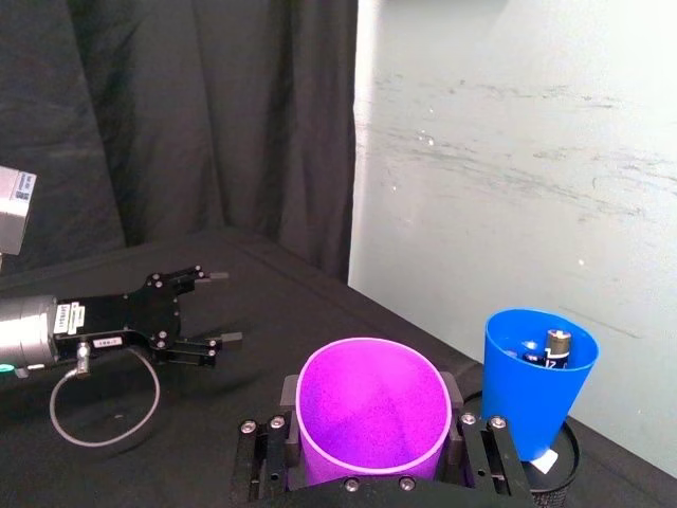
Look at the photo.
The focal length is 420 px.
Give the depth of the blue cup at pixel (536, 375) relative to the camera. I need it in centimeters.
The blue cup at pixel (536, 375) sits about 22.6 cm away.
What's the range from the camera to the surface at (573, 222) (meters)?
0.658 m.
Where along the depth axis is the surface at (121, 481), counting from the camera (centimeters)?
The surface at (121, 481) sits about 35.2 cm away.
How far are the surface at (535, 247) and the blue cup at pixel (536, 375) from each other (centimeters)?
54.9 cm
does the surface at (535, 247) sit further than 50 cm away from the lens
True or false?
True
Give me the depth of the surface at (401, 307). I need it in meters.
Maybe 1.019 m.
